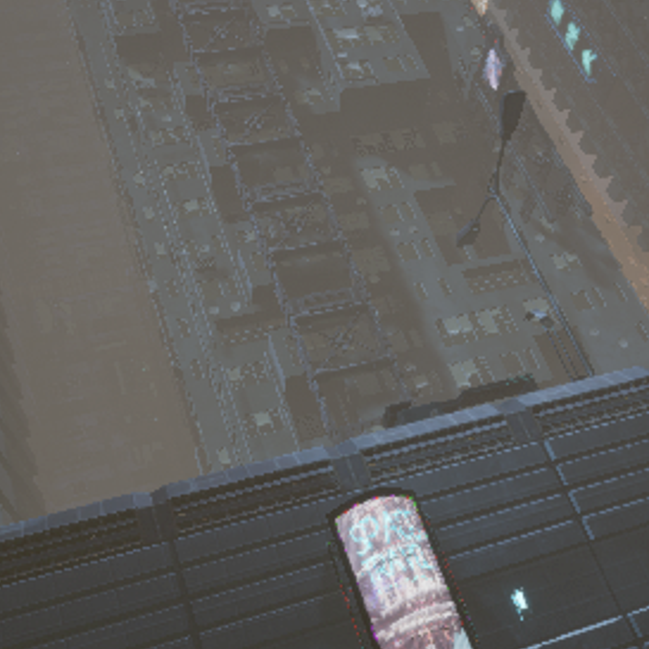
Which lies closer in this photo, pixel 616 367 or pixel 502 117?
pixel 502 117

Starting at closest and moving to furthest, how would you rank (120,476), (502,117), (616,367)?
(502,117)
(616,367)
(120,476)

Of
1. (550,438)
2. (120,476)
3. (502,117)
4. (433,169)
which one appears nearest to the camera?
(550,438)

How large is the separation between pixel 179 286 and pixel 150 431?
30653 millimetres

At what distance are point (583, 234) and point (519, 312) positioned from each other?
26.5ft

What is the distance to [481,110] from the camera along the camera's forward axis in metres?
55.5

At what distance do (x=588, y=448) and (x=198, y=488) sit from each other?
1239 centimetres

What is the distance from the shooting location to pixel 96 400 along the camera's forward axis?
76.9 meters

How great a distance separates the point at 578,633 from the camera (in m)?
20.1

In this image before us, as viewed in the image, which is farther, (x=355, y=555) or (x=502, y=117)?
(x=502, y=117)

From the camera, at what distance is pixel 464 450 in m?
24.1

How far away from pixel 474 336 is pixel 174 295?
18.2 metres

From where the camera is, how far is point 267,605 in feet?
65.6

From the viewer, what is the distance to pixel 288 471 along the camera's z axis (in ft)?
75.6

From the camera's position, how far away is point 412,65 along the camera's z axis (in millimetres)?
52899

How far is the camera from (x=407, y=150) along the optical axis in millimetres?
52575

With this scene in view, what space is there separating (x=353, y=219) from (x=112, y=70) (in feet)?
73.3

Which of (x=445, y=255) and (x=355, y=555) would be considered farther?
(x=445, y=255)

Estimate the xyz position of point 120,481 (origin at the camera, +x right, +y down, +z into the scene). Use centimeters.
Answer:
(-1931, 1522, 7178)

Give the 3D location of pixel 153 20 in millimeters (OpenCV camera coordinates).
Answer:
(-10805, -18702, 55317)

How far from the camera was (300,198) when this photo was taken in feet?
150

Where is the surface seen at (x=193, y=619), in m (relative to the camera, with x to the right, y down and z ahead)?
(-3.56, 8.02, 19.67)

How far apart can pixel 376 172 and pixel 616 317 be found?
17.5 metres
